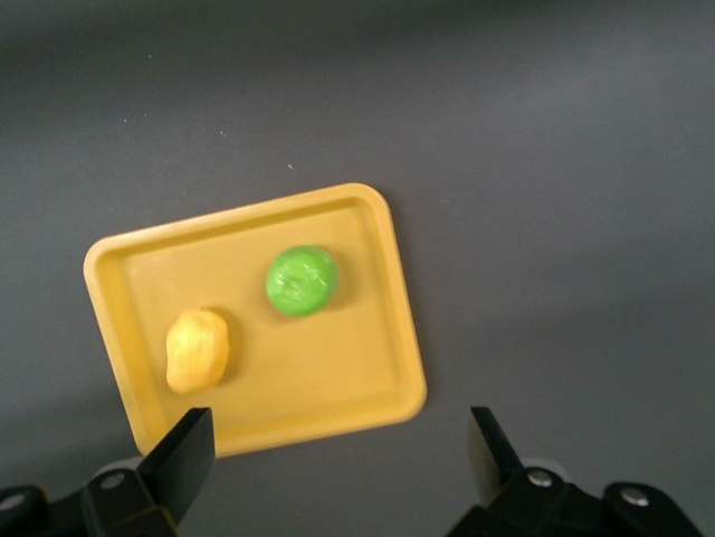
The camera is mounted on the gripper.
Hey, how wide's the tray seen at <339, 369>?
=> Approximately 32.8 centimeters
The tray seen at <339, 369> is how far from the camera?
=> Approximately 49.8 centimeters
